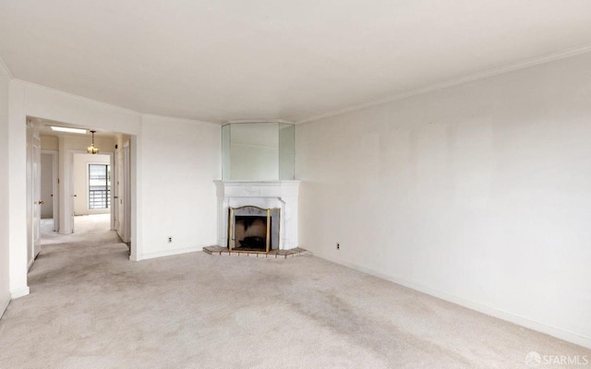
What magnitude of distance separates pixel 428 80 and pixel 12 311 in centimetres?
463

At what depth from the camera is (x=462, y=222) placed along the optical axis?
10.3 feet

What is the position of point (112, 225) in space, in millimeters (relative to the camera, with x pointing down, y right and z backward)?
(1009, -4503, -7516)

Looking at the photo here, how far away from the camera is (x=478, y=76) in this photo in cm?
295

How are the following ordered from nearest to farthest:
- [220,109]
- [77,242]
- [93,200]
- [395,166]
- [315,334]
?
1. [315,334]
2. [395,166]
3. [220,109]
4. [77,242]
5. [93,200]

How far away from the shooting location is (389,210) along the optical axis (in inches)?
152

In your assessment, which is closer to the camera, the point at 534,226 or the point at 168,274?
the point at 534,226

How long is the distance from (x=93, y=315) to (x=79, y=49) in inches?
91.0

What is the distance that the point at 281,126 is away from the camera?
5379 millimetres

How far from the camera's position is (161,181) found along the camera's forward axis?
496 cm

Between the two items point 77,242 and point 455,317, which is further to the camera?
point 77,242

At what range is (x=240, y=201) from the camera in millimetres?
5371

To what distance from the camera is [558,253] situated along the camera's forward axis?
252cm

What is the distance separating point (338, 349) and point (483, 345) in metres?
1.13

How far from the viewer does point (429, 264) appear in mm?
3418

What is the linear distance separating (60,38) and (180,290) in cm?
262

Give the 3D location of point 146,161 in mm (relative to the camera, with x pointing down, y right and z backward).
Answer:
(-355, -2338, -4797)

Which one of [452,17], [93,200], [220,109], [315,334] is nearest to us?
[452,17]

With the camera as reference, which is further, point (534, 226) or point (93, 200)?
point (93, 200)

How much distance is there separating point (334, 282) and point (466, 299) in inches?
56.0

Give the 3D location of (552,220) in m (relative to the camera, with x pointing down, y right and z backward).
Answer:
(0.30, 2.14, -2.54)

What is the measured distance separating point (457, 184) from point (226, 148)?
3772 mm

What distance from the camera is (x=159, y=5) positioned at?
180 centimetres
